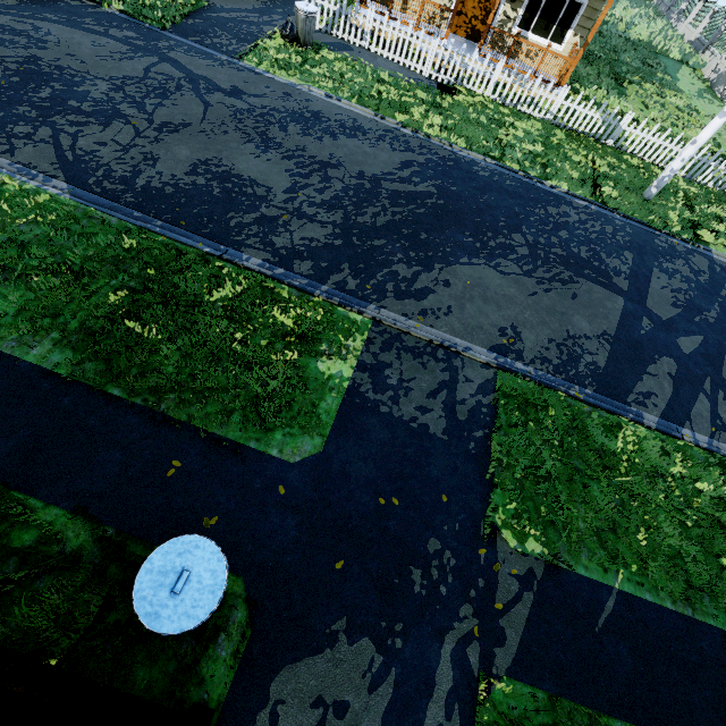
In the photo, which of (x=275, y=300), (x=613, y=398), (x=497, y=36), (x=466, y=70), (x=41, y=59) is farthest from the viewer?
(x=497, y=36)

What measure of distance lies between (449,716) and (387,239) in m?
7.00

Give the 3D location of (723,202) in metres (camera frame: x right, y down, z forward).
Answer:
(11.92, -5.31, 12.02)

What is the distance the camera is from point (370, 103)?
33.7ft

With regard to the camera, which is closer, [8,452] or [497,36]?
[8,452]

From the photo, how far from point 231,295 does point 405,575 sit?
14.8 ft

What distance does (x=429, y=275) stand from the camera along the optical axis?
7.02 meters

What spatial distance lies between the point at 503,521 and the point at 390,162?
825cm

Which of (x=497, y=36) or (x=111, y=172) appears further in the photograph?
(x=497, y=36)

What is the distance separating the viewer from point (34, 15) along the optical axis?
886 centimetres

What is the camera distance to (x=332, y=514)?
165 inches

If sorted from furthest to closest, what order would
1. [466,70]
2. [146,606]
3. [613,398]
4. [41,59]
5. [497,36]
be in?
[497,36] > [466,70] > [41,59] > [613,398] > [146,606]

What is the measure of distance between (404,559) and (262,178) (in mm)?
7323

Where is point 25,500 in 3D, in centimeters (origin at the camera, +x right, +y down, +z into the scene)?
(-334, 136, 359)

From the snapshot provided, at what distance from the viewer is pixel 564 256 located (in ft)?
27.7

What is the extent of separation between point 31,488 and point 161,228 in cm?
425

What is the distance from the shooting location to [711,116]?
17.7m

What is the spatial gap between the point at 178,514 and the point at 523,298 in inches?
270

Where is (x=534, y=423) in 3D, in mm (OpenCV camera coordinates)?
(2650, 936, 5598)

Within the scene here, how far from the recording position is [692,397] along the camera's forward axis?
22.5ft

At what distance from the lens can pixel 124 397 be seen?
4367mm

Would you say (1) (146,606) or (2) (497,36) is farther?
(2) (497,36)

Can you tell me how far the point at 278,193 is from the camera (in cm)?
730
